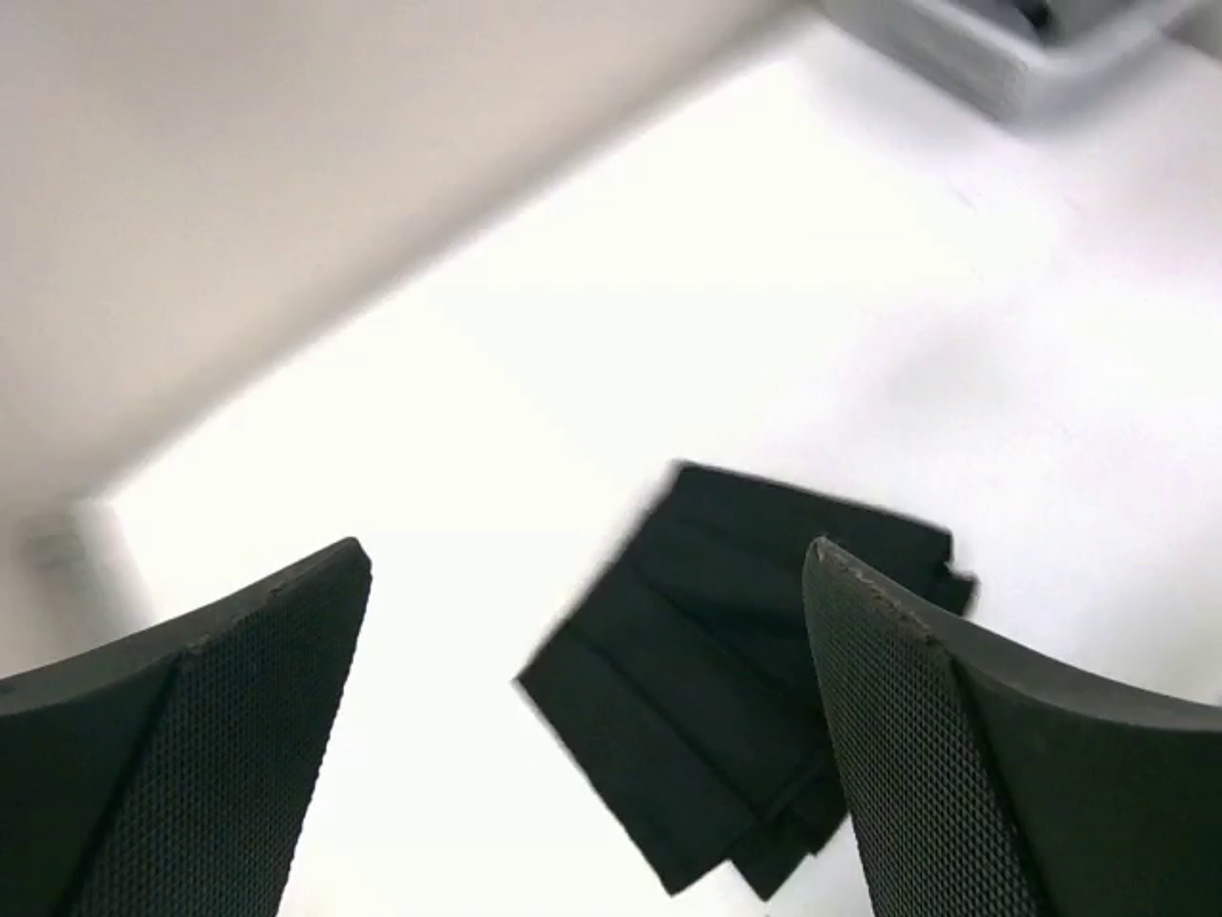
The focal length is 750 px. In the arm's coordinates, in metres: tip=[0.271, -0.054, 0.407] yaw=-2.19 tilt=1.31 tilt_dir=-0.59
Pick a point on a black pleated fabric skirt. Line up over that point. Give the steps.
Black pleated fabric skirt: pixel (676, 682)
Where the gripper would land: (666, 732)
Gap right in the picture ≈ 0.008 m
Gap up in the picture ≈ 0.032 m
Picture right, in the arm's axes = (cos(yaw), sin(yaw)) = (cos(-2.19), sin(-2.19)) = (-0.580, -0.814)
Picture up, in the arm's axes = (-sin(yaw), cos(yaw)) = (0.814, -0.580)
Move = gap right × picture right + gap up × picture up = 0.008 × (-0.580, -0.814) + 0.032 × (0.814, -0.580) = (0.021, -0.025) m
Goal = tip + move = (0.271, -0.054) + (0.021, -0.025) = (0.292, -0.079) m
Distance to move = √(0.021² + (-0.025)²) = 0.033 m
Lined up before the move (within 0.02 m)? 0.033 ≥ 0.02, so no
